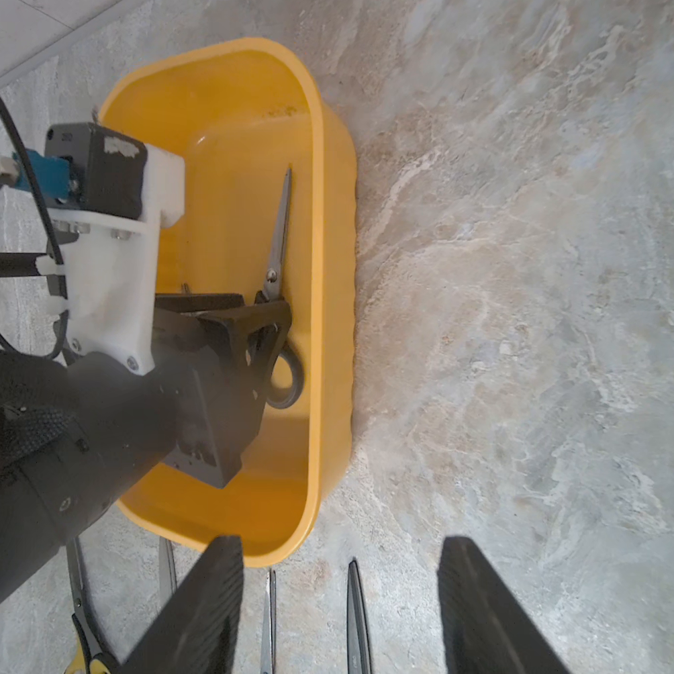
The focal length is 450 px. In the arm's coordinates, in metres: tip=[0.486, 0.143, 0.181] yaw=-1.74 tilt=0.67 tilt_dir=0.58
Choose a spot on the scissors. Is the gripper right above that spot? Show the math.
Scissors: pixel (284, 396)
Spot straight below the gripper: (489, 404)
Gap right in the image ≈ -0.127 m
Gap up in the image ≈ -0.007 m
Image right, in the arm's axes = (cos(yaw), sin(yaw)) = (cos(-1.74), sin(-1.74)) = (-0.168, -0.986)
Image up, in the arm's axes = (-sin(yaw), cos(yaw)) = (0.986, -0.168)
Move = gap right · image right + gap up · image up = -0.127 · (-0.168, -0.986) + (-0.007) · (0.986, -0.168) = (0.014, 0.126) m
Goal = tip + move = (0.486, 0.143) + (0.014, 0.126) = (0.500, 0.269) m
Distance to move = √(0.014² + 0.126²) = 0.127 m
Lined up (within 0.02 m)? 0.127 ≥ 0.02, so no
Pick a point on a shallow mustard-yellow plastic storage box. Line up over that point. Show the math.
Shallow mustard-yellow plastic storage box: pixel (226, 105)
Spot straight below the gripper: (489, 404)
Gap right in the image ≈ -0.155 m
Gap up in the image ≈ 0.166 m
Image right, in the arm's axes = (cos(yaw), sin(yaw)) = (cos(-1.74), sin(-1.74)) = (-0.168, -0.986)
Image up, in the arm's axes = (-sin(yaw), cos(yaw)) = (0.986, -0.168)
Move = gap right · image right + gap up · image up = -0.155 · (-0.168, -0.986) + 0.166 · (0.986, -0.168) = (0.190, 0.125) m
Goal = tip + move = (0.486, 0.143) + (0.190, 0.125) = (0.676, 0.268) m
Distance to move = √(0.190² + 0.125²) = 0.227 m
Lined up already (within 0.02 m)? 0.227 ≥ 0.02, so no
